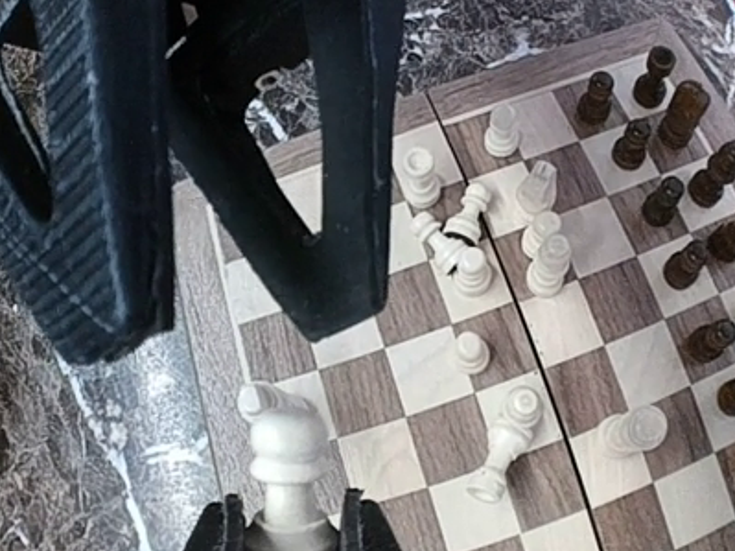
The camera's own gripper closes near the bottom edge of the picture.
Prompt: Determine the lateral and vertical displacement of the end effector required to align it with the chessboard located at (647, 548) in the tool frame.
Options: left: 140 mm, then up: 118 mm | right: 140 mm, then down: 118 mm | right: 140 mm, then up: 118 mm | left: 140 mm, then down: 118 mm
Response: right: 140 mm, then down: 118 mm

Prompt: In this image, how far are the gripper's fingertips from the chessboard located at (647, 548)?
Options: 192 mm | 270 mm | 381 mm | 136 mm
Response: 192 mm

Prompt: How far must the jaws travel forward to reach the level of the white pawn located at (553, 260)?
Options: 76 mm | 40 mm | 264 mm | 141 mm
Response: 141 mm

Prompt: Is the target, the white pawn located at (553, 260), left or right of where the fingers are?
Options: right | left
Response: right

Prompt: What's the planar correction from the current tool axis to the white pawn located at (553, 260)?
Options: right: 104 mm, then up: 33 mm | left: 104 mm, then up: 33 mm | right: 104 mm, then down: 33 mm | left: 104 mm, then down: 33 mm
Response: right: 104 mm, then down: 33 mm

